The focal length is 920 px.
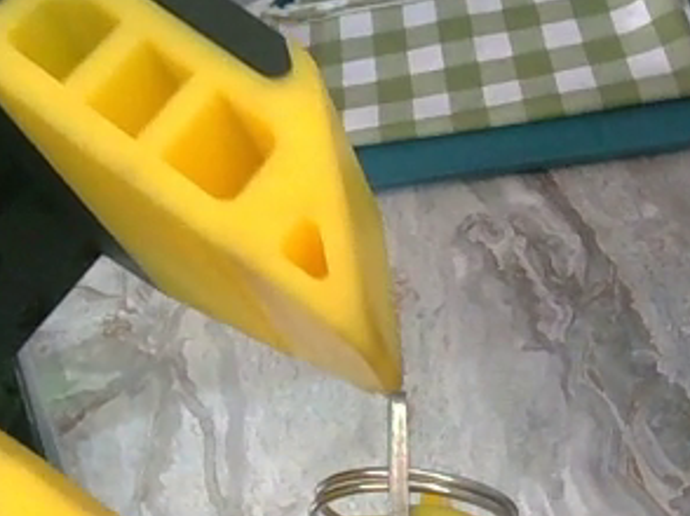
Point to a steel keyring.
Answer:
(442, 484)

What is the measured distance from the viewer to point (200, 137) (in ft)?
0.350

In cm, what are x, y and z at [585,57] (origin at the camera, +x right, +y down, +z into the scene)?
(16.1, -13.4, 60.1)

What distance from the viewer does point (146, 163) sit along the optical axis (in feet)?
0.338

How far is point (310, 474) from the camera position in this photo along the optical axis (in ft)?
1.605

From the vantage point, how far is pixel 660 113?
0.559 metres

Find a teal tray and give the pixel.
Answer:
(559, 134)

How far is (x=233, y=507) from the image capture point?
19.27 inches

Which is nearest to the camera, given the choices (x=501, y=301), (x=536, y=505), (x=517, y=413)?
(x=536, y=505)

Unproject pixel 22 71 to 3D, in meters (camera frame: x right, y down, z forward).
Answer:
(-0.037, -0.022, 0.106)

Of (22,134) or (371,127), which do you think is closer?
(22,134)

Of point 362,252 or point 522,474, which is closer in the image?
point 362,252

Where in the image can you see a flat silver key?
[400, 458]

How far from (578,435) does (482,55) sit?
284 millimetres

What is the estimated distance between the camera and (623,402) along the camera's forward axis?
1.535 feet

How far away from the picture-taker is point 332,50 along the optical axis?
0.671m

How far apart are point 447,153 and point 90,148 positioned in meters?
0.492

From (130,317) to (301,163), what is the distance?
0.498 m

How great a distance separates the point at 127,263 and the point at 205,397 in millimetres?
390

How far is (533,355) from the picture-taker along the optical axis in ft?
1.629
